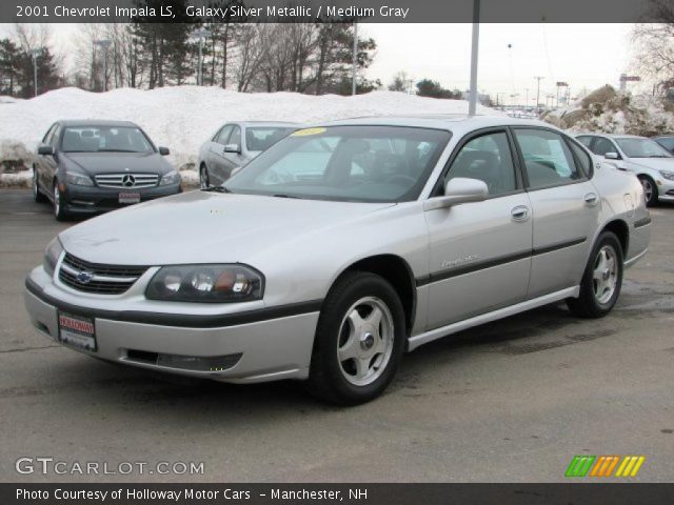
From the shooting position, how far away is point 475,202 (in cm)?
497

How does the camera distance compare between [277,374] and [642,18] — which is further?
[642,18]

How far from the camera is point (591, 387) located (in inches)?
185

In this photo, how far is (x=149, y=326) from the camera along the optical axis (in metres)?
3.73

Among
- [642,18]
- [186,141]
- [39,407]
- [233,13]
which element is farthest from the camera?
[233,13]

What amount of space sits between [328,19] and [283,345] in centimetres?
4888

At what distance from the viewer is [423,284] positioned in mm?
4543

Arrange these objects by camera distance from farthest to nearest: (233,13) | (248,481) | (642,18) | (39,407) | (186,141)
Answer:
(233,13), (642,18), (186,141), (39,407), (248,481)

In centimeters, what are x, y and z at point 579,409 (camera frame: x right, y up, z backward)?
(131, -85, -431)

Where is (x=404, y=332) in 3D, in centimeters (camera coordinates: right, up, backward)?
(38, -45, -452)

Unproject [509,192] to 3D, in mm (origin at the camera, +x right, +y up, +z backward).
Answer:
(1144, 402, -5316)

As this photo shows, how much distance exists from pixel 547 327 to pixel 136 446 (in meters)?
3.55

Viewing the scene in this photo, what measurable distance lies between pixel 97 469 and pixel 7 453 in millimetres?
470

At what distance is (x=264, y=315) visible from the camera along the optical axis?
377cm

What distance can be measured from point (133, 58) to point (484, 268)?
55.1m

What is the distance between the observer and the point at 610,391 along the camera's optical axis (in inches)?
182

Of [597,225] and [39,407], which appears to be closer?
[39,407]

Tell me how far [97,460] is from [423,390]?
1895 mm

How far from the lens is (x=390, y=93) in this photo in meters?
30.7

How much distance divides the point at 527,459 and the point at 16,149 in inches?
697

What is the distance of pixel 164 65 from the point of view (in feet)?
175

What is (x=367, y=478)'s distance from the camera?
3418 mm

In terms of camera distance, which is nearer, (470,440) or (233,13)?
(470,440)
